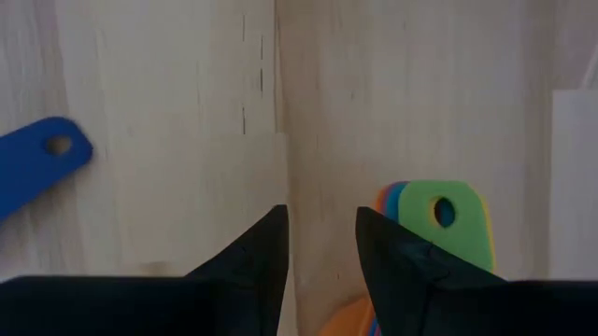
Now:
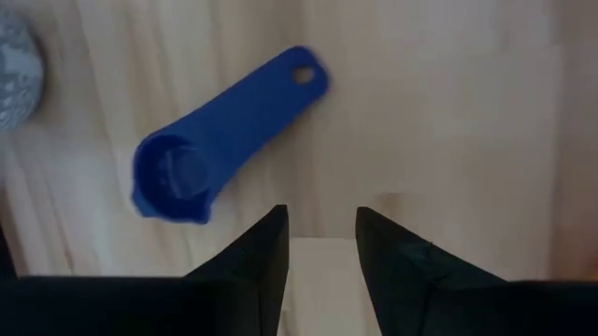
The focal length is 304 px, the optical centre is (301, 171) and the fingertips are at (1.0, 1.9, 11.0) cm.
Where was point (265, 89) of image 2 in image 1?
[12, 157]
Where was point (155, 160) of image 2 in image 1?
out of view
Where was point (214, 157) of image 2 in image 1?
out of view
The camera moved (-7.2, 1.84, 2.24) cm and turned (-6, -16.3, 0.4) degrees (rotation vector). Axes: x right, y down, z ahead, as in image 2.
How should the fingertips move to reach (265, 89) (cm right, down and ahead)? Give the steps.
Same point in image 1: (12, 157)
Lens distortion: small
Corrected for the turn = (12, 157) rotated by (6, 16.3, -0.4) degrees = (143, 132)
Shift in x = 143 − 265 = -122 px
Pixels from centre = 143 − 301 = -158 px
Depth = (focal length × move right − pixels from centre × move ahead) ÷ shift = (304 × (-7.2) − (-158) × 2.24) ÷ (-122) = (-2188.8 − (-353.92)) ÷ (-122) = -1834.88 ÷ (-122) = 15.0 cm
Right of the camera = (x − centre x) × depth ÷ focal length = (265 − 301) × 15.0 ÷ 304 = -1.8 cm
Down from the camera = (y − centre y) × depth ÷ focal length = (89 − 171) × 15.0 ÷ 304 = -4.0 cm
From the fingertips = (right, down, depth) − fingertips = (-1.8, -4.0, 15.0) − (1.0, 1.9, 11.0) = (-2.8, -5.9, 4.0) cm
Between the fingers? no
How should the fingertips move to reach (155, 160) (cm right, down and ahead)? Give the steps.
Same point in image 1: out of view, so can't triangulate
Depth by eye ≈ 16.9 cm
Right of the camera = (x − centre x) × depth ÷ focal length = (155 − 301) × 16.9 ÷ 304 = -8.1 cm
Down from the camera = (y − centre y) × depth ÷ focal length = (160 − 171) × 16.9 ÷ 304 = -0.6 cm
From the fingertips = (right, down, depth) − fingertips = (-8.1, -0.6, 16.9) − (1.0, 1.9, 11.0) = (-9.1, -2.5, 5.9) cm
Between the fingers? no
